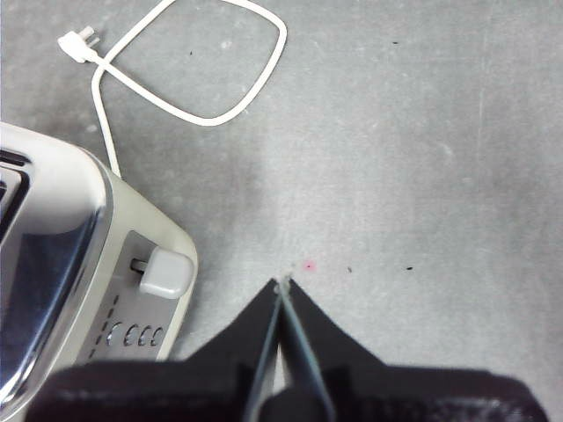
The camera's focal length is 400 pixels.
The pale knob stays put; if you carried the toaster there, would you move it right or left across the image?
right
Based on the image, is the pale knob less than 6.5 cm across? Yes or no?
yes
